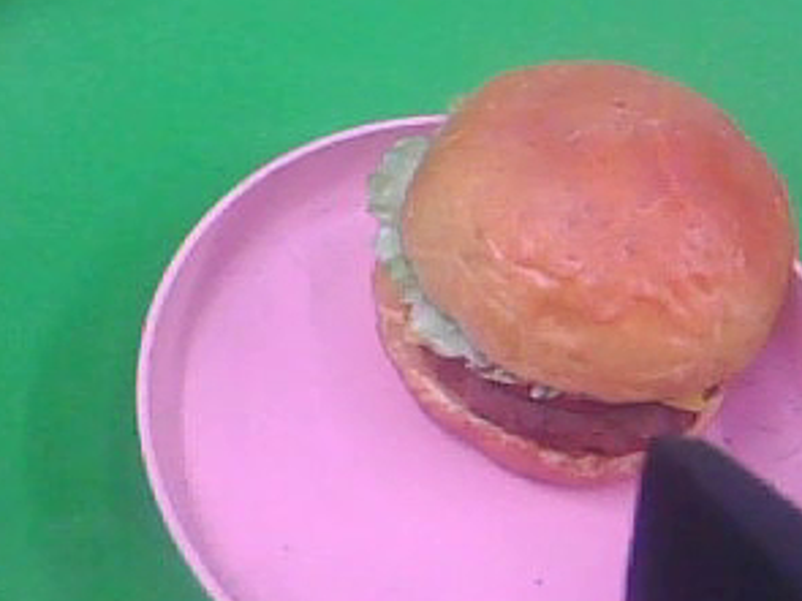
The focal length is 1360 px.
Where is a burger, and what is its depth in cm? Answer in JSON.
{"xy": [585, 265], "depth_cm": 33.1}
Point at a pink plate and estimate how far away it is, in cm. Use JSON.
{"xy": [436, 591], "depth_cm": 37.1}
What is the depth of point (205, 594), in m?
0.376
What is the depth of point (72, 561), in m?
0.382
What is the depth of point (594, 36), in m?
0.529
